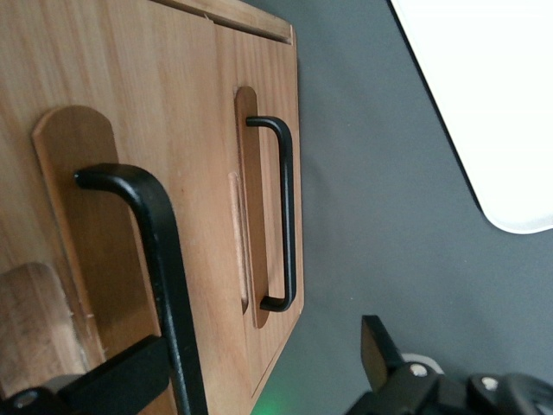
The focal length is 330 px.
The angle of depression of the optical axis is 59 deg.
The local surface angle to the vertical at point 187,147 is 1 deg.
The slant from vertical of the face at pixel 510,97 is 89 deg.
